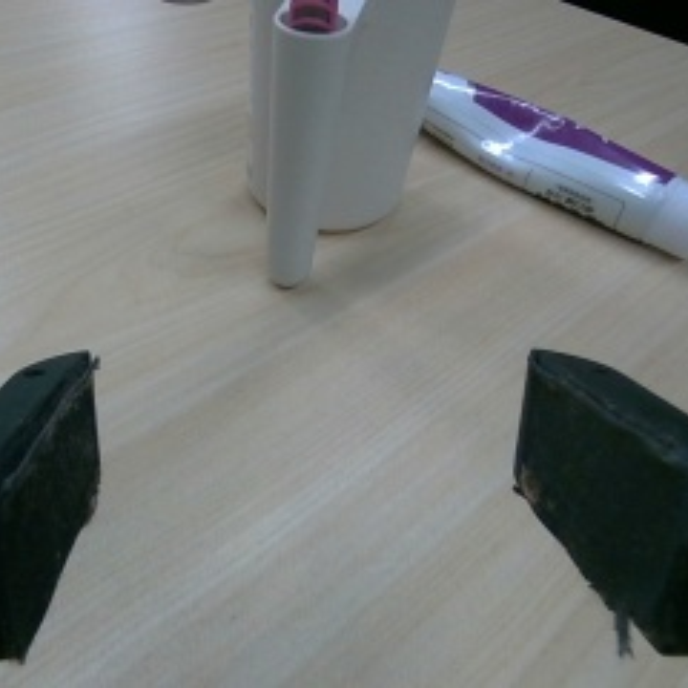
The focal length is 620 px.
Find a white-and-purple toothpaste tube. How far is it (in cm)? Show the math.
Location: (528, 144)
Opposite edges: (551, 200), (586, 130)
Size in the image = sqrt((586 - 551)**2 + (200 - 130)**2) = 78 px
Real size ~ 3.5 cm
Distance = focal length * real size / size in the image = 620 * 3.5 / 78 = 27.8 cm
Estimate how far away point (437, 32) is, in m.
0.214
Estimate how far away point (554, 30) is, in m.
0.469
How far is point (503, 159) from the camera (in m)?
0.299
